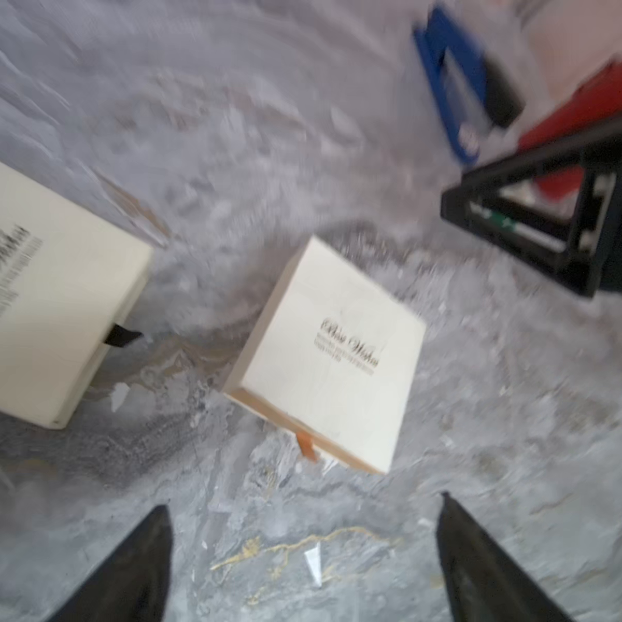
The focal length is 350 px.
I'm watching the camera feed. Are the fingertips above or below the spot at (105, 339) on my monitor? Below
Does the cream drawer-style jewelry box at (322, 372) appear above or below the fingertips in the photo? Above
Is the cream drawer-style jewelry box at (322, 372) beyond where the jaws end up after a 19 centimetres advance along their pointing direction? No
